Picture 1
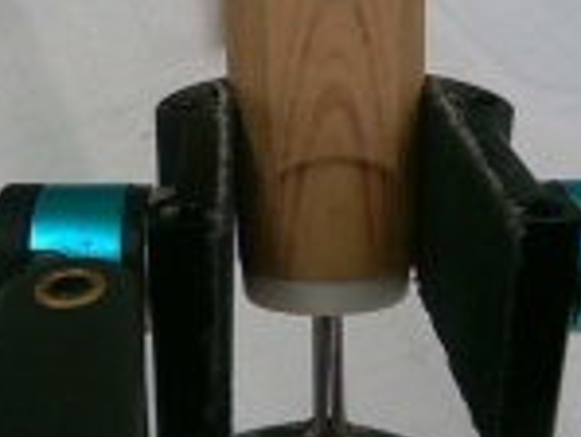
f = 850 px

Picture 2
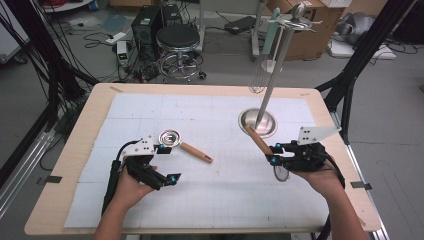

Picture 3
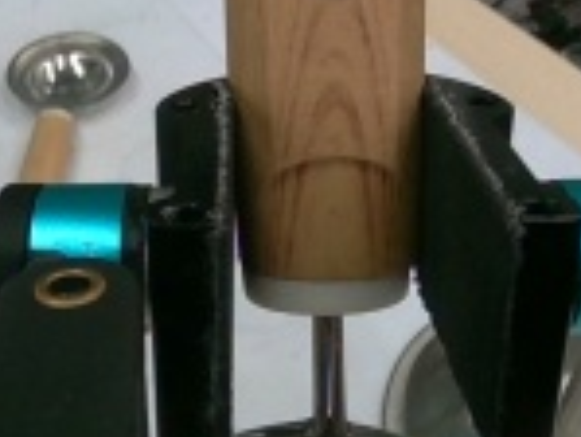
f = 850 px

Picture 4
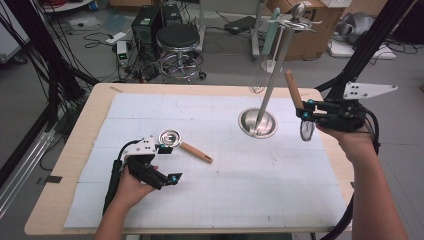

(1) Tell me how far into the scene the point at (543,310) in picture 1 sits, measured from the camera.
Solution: Its depth is about 76 mm.
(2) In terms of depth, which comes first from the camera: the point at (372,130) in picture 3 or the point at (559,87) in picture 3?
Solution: The point at (372,130) in picture 3 is in front.
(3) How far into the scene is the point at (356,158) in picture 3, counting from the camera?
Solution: Looks like 97 mm.
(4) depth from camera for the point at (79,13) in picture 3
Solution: Around 565 mm.
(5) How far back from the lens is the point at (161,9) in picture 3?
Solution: Maybe 571 mm.
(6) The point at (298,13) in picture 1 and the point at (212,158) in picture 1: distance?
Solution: It's about 20 mm.
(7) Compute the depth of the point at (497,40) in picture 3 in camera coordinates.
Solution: Roughly 584 mm.
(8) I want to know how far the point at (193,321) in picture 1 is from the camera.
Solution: The point at (193,321) in picture 1 sits about 76 mm away.
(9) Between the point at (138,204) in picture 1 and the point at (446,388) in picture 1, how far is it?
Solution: 173 mm or so.
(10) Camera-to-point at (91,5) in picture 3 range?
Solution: Its depth is about 573 mm.
